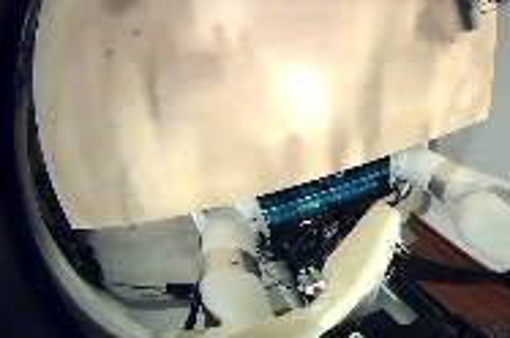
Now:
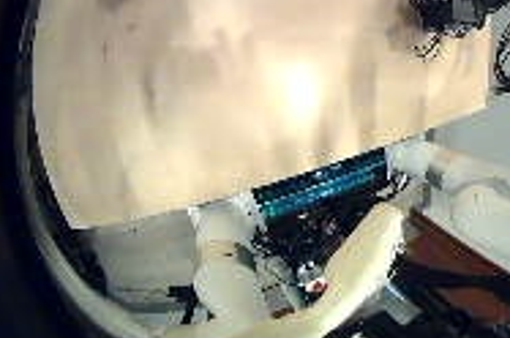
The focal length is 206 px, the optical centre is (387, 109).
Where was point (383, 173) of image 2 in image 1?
[385, 181]
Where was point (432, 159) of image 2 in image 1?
[435, 169]
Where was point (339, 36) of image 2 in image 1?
[347, 43]
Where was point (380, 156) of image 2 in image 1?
[383, 165]
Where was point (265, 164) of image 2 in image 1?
[270, 172]
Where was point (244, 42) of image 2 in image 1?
[248, 45]
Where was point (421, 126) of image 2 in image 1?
[426, 135]
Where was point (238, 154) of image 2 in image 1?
[241, 159]
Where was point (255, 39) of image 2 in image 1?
[261, 44]
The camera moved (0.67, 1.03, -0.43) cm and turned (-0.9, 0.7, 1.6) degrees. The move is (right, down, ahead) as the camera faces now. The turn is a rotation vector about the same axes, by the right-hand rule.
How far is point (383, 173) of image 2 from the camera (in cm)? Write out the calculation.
In image 1: (385, 181)
Lens distortion: small
Without the rotation = (385, 181) rotated by (0.9, -0.7, -1.6) degrees = (384, 177)
Shift in y = 177 - 173 = 4 px, too small to triangulate
Depth by eye ~ 52.9 cm
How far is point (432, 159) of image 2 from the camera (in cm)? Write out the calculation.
In image 1: (435, 169)
Lens distortion: small
Without the rotation = (435, 169) rotated by (0.9, -0.7, -1.6) degrees = (434, 164)
Shift in y = 164 - 159 = 5 px, too small to triangulate
Depth by eye ~ 44.6 cm
